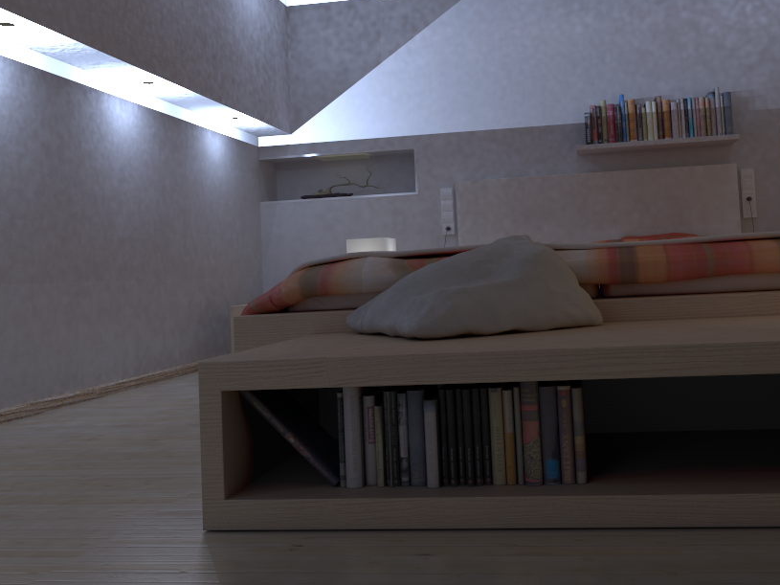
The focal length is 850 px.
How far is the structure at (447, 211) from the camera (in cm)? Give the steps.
Opposite edges: (446, 187), (448, 235)
Real size: about 29.5 cm
Size in the image = sqrt((448 - 446)^2 + (235 - 187)^2) = 48 px
Depth = focal length * real size / size in the image = 850 * 29.5 / 48 = 522.4 cm
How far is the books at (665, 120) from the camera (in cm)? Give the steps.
Opposite edges: (659, 96), (666, 138)
Real size: about 24.6 cm
Size in the image = sqrt((666 - 659)^2 + (138 - 96)^2) = 43 px
Depth = focal length * real size / size in the image = 850 * 24.6 / 43 = 486.3 cm
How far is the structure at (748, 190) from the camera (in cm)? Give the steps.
Opposite edges: (747, 168), (750, 218)
Real size: about 29.5 cm
Size in the image = sqrt((750 - 747)^2 + (218 - 168)^2) = 50 px
Depth = focal length * real size / size in the image = 850 * 29.5 / 50 = 501.5 cm
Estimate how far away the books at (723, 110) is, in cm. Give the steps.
Opposite edges: (717, 88), (720, 133)
Real size: about 26.1 cm
Size in the image = sqrt((720 - 717)^2 + (133 - 88)^2) = 45 px
Depth = focal length * real size / size in the image = 850 * 26.1 / 45 = 493.0 cm
